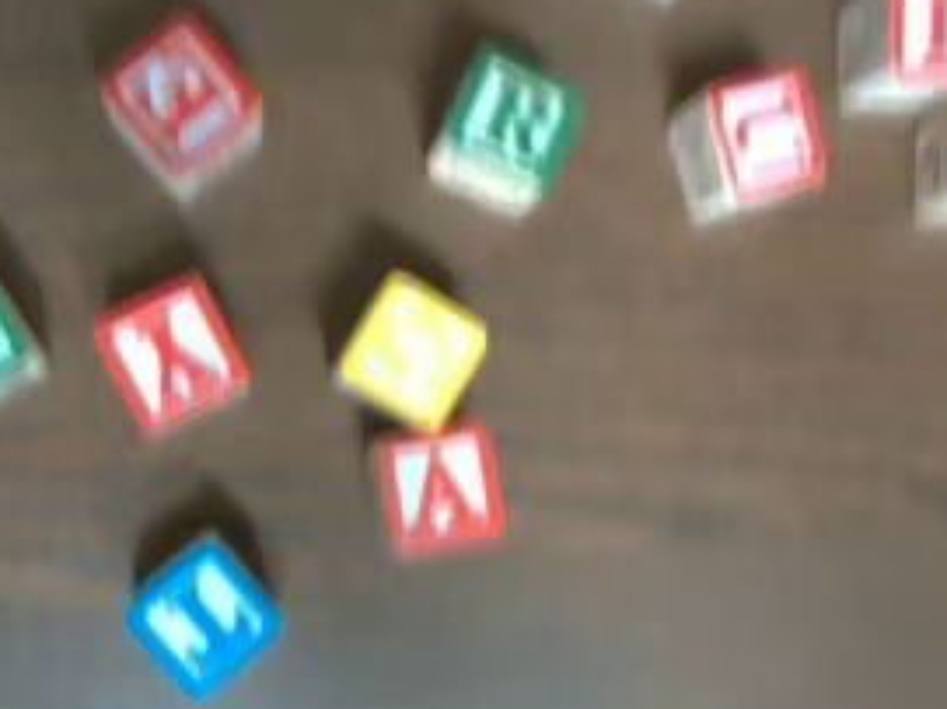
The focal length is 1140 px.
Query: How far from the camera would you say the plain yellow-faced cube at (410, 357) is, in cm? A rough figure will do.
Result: 30 centimetres or so.
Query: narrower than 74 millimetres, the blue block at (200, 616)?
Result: yes
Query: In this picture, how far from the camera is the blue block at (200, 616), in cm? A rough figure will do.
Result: 29 centimetres, roughly.
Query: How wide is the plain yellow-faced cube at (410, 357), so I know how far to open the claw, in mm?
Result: Approximately 33 millimetres.
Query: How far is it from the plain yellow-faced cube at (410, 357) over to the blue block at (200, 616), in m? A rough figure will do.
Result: I get 0.09 metres.
